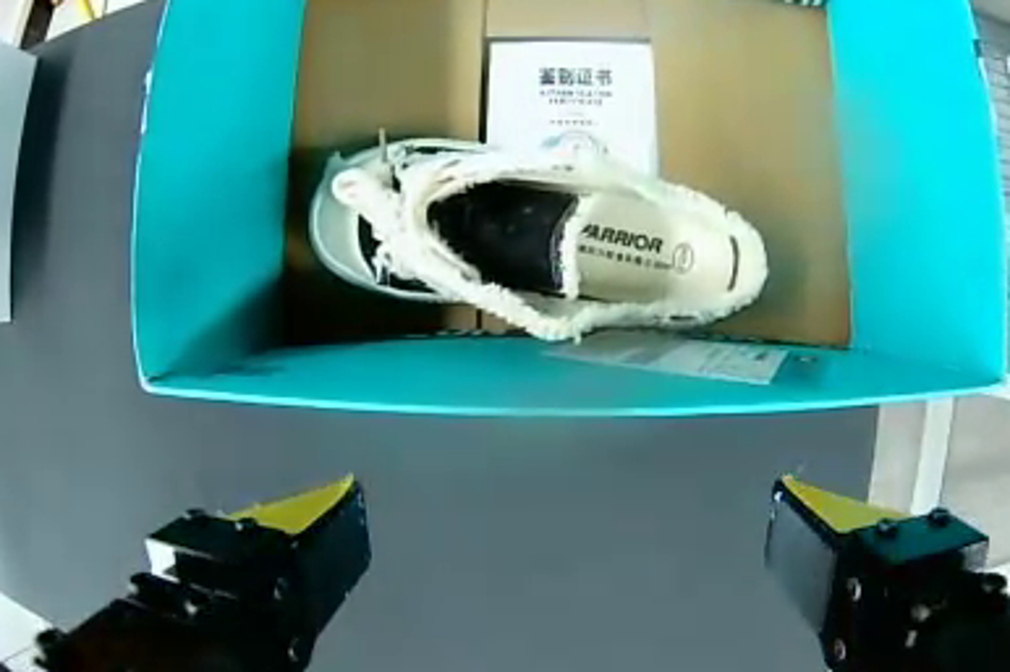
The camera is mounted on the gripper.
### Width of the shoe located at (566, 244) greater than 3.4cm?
Yes

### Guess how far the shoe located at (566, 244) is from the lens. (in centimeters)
The depth is 25.3cm.

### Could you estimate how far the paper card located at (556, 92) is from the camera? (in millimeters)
Somewhere near 344mm.

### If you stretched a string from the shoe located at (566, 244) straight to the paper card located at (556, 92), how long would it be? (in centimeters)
Looks like 14.3cm.

